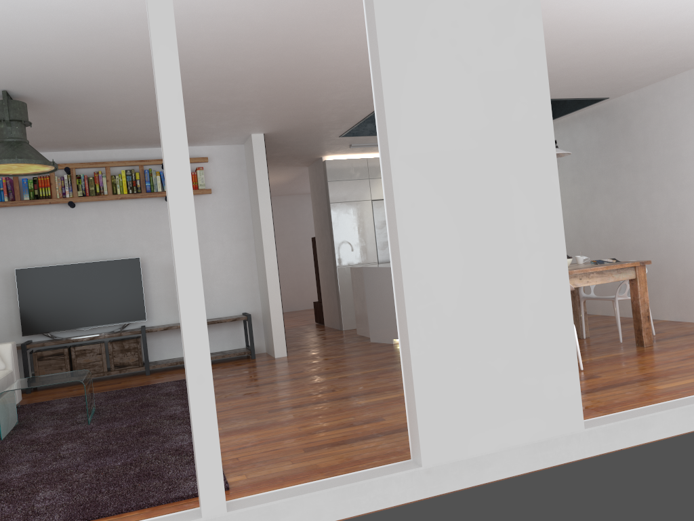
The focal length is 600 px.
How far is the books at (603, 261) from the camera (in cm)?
547.2
